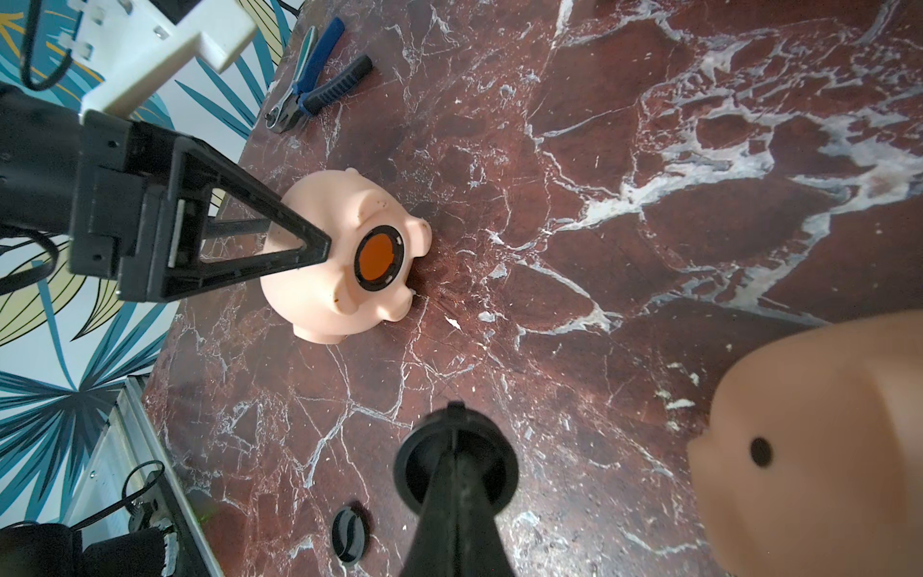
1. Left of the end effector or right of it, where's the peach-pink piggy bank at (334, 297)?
To center on the peach-pink piggy bank at (334, 297), the arm must translate left.
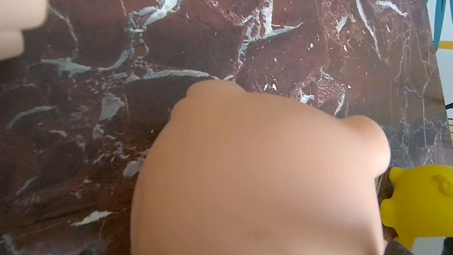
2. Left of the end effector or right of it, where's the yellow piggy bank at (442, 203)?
To center on the yellow piggy bank at (442, 203), the arm must translate right.
